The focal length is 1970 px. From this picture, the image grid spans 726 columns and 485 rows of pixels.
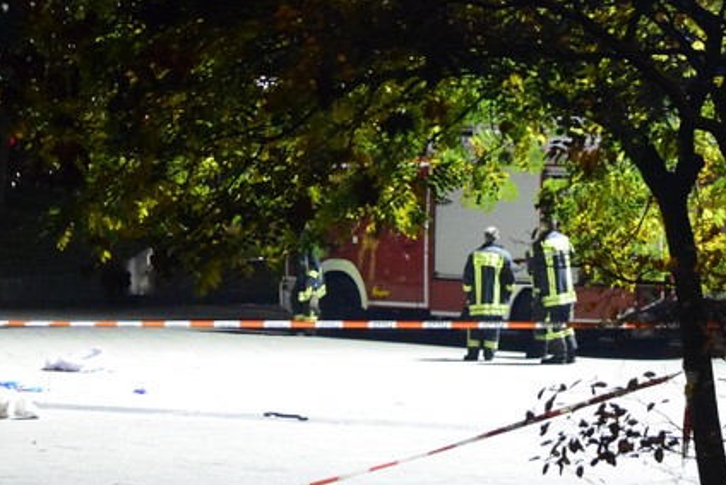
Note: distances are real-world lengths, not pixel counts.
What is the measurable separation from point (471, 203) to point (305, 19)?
3.94m

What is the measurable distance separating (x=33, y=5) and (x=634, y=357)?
1797 cm

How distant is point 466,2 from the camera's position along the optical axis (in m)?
6.27

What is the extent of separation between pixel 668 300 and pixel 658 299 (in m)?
1.09

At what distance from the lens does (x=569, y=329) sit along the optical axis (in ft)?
70.9

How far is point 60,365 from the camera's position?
19504 millimetres

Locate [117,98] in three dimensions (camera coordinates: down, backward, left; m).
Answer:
(-0.47, -6.38, 0.80)

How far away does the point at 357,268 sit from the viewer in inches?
1064

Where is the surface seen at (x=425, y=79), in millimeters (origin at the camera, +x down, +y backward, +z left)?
(-539, -6552, -206)

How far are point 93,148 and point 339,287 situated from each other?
20.4 meters

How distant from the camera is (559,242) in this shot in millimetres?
22193

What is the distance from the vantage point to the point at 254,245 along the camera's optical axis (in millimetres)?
7345

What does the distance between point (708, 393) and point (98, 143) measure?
2.41m

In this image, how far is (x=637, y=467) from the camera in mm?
12984

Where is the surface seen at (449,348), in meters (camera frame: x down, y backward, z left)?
(1.31, -24.42, -1.06)

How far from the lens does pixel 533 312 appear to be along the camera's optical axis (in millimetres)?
24639

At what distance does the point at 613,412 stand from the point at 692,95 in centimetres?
114

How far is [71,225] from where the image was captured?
719 cm
